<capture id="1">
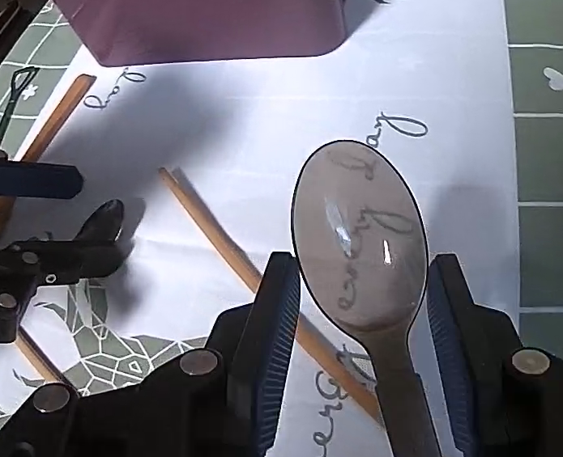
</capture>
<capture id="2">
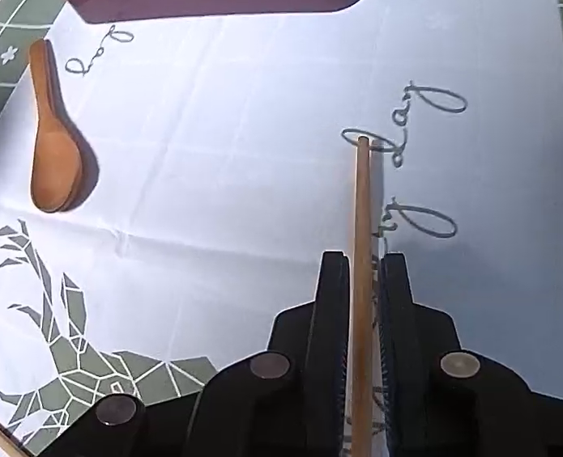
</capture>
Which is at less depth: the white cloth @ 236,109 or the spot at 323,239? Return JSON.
{"estimate": "spot at 323,239"}
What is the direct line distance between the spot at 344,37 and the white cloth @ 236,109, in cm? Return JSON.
{"estimate_cm": 6}
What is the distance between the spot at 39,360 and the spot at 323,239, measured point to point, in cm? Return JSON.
{"estimate_cm": 13}
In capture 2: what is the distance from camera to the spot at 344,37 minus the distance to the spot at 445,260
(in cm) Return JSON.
{"estimate_cm": 5}
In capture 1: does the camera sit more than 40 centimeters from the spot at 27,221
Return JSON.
{"estimate": false}
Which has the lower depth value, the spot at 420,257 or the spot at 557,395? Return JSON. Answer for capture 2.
{"estimate": "spot at 557,395"}
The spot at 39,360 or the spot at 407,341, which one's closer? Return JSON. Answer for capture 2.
{"estimate": "spot at 407,341"}
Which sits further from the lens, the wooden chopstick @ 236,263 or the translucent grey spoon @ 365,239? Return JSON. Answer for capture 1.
{"estimate": "wooden chopstick"}
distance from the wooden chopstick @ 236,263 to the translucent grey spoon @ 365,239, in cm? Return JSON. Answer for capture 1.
{"estimate_cm": 9}
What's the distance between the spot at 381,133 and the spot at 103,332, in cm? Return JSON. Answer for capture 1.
{"estimate_cm": 16}
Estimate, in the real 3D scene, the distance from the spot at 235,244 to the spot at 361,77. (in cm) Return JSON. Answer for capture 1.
{"estimate_cm": 11}
